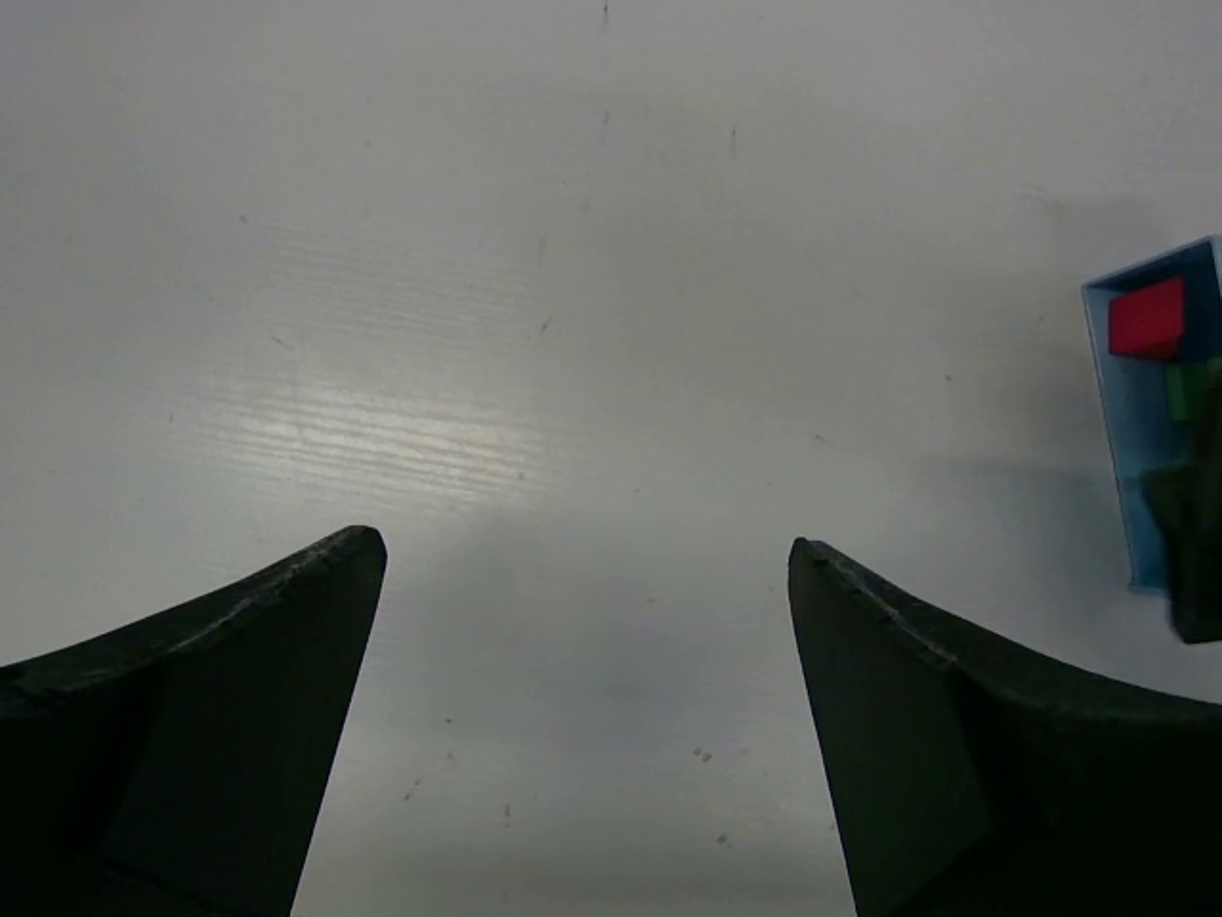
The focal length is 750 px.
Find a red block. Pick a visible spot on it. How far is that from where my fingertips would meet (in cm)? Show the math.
Where the fingertips would meet: pixel (580, 549), depth ~ 14.9 cm
Red block: pixel (1148, 316), depth ~ 36.2 cm
Ahead = object depth - fingertip depth = 36.2 - 14.9 = 21.3 cm
Right of the fingertips ~ 26.9 cm
Down from the fingertips ~ -9.0 cm
Distance = sqrt(ahead**2 + right**2 + down**2) = sqrt(21.3**2 + 26.9**2 + (-9.0)**2) = 35.5 cm
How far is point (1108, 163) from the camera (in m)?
0.404
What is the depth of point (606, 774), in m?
0.339
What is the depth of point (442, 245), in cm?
34.2
